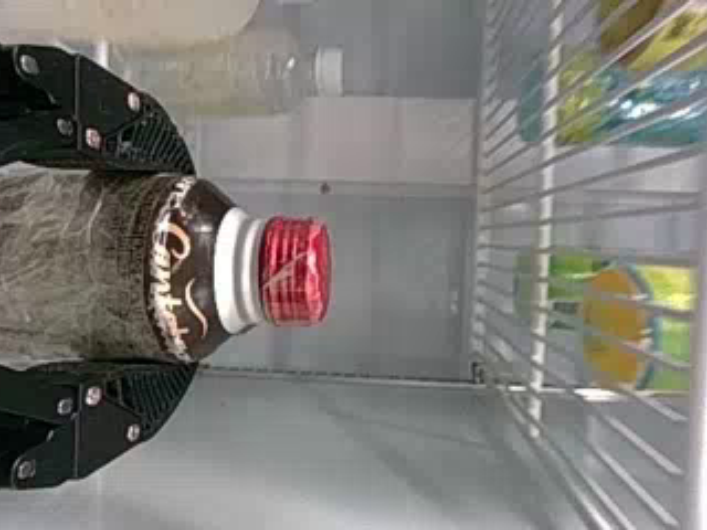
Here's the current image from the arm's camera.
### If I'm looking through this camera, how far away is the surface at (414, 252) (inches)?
18.7in

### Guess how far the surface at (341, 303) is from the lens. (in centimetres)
48.1cm

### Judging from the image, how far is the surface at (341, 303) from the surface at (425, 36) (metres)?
0.274m

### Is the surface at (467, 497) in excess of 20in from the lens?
no

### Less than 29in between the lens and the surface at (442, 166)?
yes

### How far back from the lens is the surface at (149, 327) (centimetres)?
16.4cm

